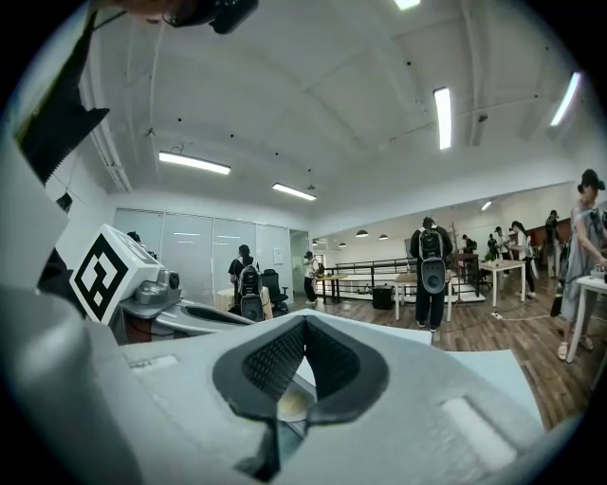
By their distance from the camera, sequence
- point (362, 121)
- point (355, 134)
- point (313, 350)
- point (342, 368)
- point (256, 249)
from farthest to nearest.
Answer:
point (256, 249), point (355, 134), point (362, 121), point (313, 350), point (342, 368)

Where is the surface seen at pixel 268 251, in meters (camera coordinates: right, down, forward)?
(-1.028, 0.215, 3.906)

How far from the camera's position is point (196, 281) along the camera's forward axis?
2568mm

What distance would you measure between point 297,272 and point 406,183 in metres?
4.061

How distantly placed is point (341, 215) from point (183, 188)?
4.388 meters

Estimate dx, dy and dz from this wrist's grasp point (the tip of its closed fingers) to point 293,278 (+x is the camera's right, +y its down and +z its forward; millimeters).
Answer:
(-380, 1033, 4334)

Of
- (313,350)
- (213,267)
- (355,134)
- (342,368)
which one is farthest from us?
(213,267)

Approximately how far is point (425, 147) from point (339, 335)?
431.5 cm

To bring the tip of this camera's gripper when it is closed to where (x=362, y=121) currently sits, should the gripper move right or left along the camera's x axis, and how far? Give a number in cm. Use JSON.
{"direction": "right", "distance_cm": 109.9}

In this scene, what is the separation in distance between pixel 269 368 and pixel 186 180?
413.1 cm

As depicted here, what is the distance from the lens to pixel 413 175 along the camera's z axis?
289.6 cm

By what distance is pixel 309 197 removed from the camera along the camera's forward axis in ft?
11.335

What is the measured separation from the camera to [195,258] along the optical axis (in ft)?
8.671

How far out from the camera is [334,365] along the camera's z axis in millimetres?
68

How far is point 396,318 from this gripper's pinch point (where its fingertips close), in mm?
2973

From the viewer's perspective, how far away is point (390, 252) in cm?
416.7

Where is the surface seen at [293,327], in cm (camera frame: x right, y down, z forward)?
(-0.8, 5.6, 8.8)

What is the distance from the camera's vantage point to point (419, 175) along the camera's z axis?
9.141ft

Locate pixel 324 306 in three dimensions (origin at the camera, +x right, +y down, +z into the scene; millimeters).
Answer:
(487, 1607, 3471)

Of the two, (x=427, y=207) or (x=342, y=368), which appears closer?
(x=342, y=368)

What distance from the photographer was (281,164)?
10.736 ft

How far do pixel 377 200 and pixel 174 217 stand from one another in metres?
5.026

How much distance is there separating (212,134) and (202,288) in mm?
3149

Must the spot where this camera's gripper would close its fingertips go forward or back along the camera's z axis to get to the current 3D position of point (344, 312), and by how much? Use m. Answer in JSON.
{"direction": "forward", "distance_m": 2.836}

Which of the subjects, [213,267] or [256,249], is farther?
[256,249]

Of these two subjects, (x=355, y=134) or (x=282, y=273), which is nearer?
(x=355, y=134)

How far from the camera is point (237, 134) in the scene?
7.355ft
